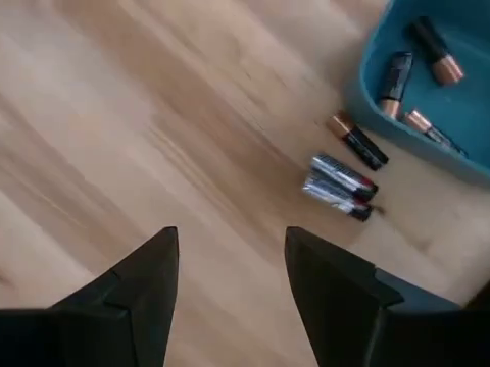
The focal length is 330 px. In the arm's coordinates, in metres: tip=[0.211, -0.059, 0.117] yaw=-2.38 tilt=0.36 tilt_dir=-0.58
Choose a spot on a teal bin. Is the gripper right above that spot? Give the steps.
Teal bin: pixel (475, 108)
Going straight down, the gripper lands at: (235, 208)
Offset right in the picture ≈ 0.162 m
Offset up in the picture ≈ 0.070 m
Picture right, in the arm's axes = (cos(yaw), sin(yaw)) = (cos(-2.38), sin(-2.38)) = (-0.724, -0.690)
Picture up, in the arm's axes = (-sin(yaw), cos(yaw)) = (0.690, -0.724)
Move = offset right · picture right + offset up · picture up = 0.162 · (-0.724, -0.690) + 0.070 · (0.690, -0.724) = (-0.069, -0.162) m
Target = tip + move = (0.211, -0.059) + (-0.069, -0.162) = (0.142, -0.221) m
Distance to move = √((-0.069)² + (-0.162)²) = 0.176 m
Lined up (within 0.02 m)? 0.176 ≥ 0.02, so no
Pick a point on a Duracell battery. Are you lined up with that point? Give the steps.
Duracell battery: pixel (340, 125)
Going straight down, the gripper lands at: (235, 208)
Offset right in the picture ≈ 0.073 m
Offset up in the picture ≈ 0.059 m
Picture right, in the arm's axes = (cos(yaw), sin(yaw)) = (cos(-2.38), sin(-2.38)) = (-0.724, -0.690)
Picture up, in the arm's axes = (-sin(yaw), cos(yaw)) = (0.690, -0.724)
Move = offset right · picture right + offset up · picture up = 0.073 · (-0.724, -0.690) + 0.059 · (0.690, -0.724) = (-0.012, -0.093) m
Target = tip + move = (0.211, -0.059) + (-0.012, -0.093) = (0.199, -0.152) m
Distance to move = √((-0.012)² + (-0.093)²) = 0.094 m
Lined up (within 0.02 m)? 0.094 ≥ 0.02, so no
